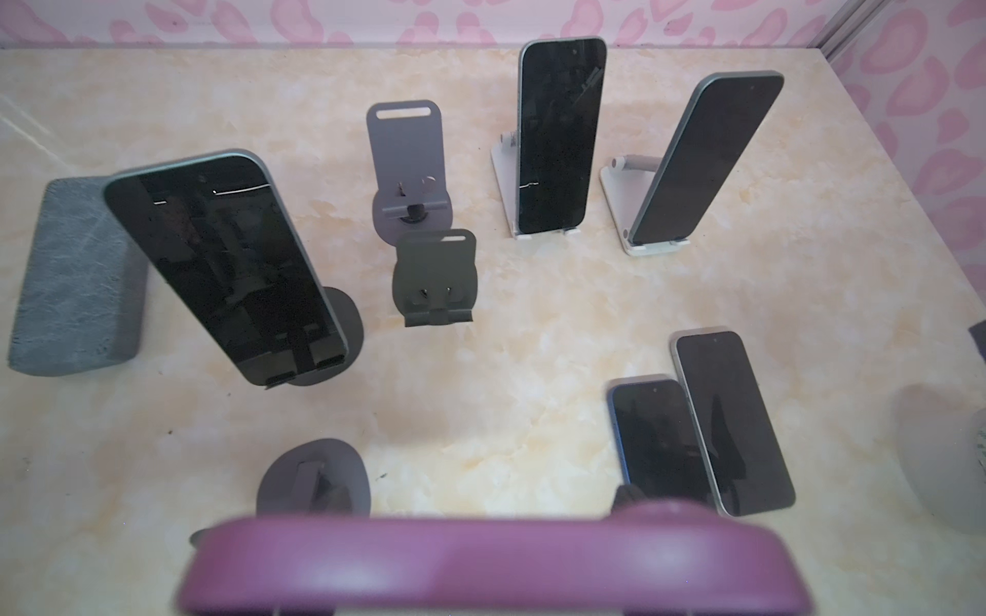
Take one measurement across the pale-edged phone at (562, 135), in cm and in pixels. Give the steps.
Physical size ≈ 7.1 cm
Endpoints: (516, 134), (595, 136)
Size in the image = √((595 - 516)² + (136 - 134)²) = 79 px
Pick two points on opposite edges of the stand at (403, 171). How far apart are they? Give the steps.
Physical size ≈ 5.8 cm
Endpoints: (376, 175), (444, 167)
Size in the image = √((444 - 376)² + (175 - 167)²) = 68 px
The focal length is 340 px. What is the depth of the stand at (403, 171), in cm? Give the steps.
Depth = focal length × physical size / size in the image = 340 × 5.8 / 68 = 29.0 cm
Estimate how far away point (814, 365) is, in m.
0.347
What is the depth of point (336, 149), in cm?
38.0
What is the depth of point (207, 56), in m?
0.408
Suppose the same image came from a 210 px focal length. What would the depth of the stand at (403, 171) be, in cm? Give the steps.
Depth = focal length × physical size / size in the image = 210 × 5.8 / 68 = 17.9 cm
